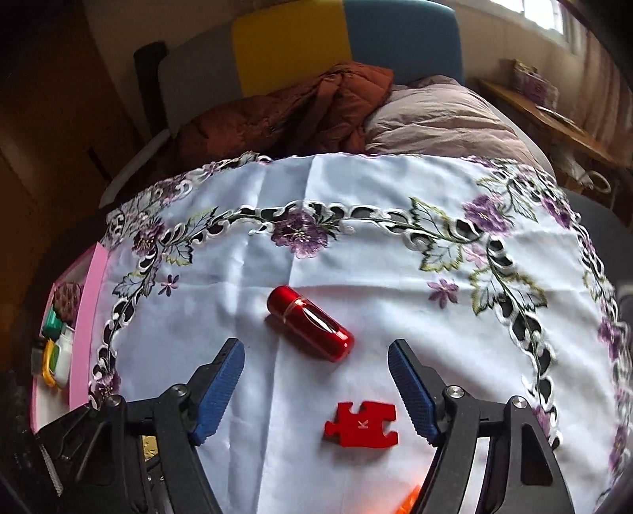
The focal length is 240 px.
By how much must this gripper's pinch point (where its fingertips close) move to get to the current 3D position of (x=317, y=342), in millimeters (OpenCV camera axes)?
(1, 8, 30)

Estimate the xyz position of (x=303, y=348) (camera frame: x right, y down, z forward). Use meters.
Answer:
(-0.008, 0.053, 0.173)

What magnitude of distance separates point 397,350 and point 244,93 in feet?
2.911

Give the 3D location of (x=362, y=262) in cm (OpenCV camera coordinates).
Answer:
(4.1, -1.2, 20.8)

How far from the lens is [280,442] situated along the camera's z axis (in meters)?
0.138

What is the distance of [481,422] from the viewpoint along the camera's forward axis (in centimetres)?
5.6

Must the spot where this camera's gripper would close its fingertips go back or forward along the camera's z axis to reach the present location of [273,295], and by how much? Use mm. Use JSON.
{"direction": "forward", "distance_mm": 51}

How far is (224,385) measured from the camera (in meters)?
0.088

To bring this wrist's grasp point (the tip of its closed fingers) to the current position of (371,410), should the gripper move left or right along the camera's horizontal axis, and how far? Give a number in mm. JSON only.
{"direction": "right", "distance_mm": 34}

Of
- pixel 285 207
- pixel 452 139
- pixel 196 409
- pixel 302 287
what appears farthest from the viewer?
pixel 452 139

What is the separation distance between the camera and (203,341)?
0.612 ft

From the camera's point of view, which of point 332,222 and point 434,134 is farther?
point 434,134

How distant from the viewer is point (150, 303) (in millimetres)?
214

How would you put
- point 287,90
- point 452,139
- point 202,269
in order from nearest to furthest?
point 202,269 → point 452,139 → point 287,90

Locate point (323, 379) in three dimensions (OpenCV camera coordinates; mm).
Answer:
(6, 72, 160)

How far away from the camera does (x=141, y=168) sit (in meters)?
0.654

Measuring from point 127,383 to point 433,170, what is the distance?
426 mm

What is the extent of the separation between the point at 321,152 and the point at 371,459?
0.498 meters

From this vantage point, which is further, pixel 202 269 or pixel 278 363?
pixel 202 269

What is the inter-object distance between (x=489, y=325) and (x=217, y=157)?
560mm

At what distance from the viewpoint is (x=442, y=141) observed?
0.331 metres

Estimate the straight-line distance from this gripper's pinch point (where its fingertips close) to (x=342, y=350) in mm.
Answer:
33

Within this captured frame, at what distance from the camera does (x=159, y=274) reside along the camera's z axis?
232mm

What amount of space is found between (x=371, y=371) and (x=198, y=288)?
0.171 meters

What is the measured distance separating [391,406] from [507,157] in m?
0.436

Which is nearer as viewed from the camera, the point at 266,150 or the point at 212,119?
the point at 266,150

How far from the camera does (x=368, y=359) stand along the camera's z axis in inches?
6.44
